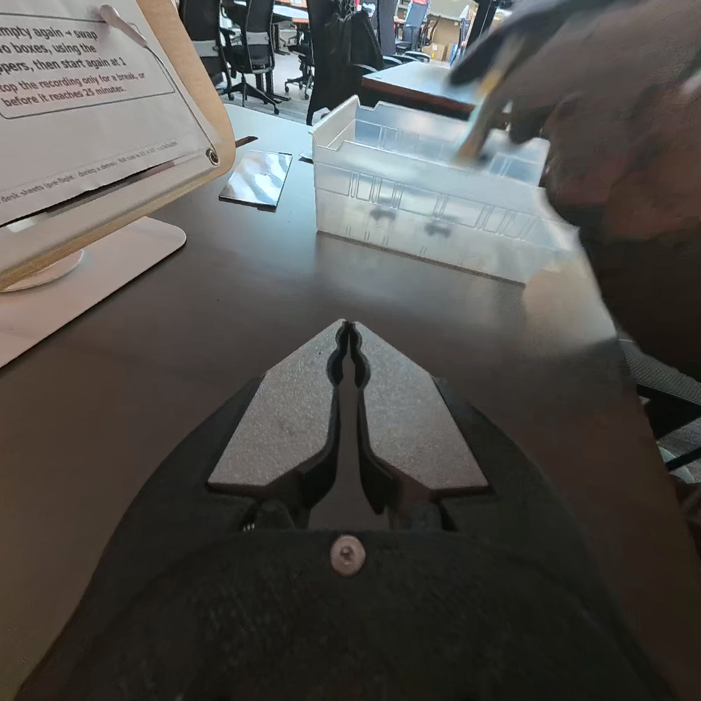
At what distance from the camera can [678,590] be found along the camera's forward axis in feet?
0.550

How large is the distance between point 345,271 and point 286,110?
13.616 feet

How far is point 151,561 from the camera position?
5.2cm

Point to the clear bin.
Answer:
(398,197)

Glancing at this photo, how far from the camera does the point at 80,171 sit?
17.1cm

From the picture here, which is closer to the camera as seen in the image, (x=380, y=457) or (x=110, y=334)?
(x=380, y=457)

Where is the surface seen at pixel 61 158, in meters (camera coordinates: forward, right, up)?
(0.165, -0.162, 0.107)

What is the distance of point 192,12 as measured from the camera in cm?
181.7

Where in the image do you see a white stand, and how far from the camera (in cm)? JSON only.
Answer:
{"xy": [139, 252], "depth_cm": 28.4}

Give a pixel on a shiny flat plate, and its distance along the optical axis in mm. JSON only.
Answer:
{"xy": [258, 178], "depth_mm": 432}

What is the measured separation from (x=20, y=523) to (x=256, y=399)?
0.162 m

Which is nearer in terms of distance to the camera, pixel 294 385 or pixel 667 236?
pixel 294 385

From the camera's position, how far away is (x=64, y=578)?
0.134m

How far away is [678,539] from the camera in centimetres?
18.6

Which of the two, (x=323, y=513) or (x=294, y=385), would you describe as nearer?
(x=294, y=385)

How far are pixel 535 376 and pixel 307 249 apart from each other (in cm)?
26.4

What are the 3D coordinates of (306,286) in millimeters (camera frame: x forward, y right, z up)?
(294, -44, 64)

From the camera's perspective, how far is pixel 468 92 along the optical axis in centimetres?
144.6

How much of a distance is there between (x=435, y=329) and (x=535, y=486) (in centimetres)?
22.6

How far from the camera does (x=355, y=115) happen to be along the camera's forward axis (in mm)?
425
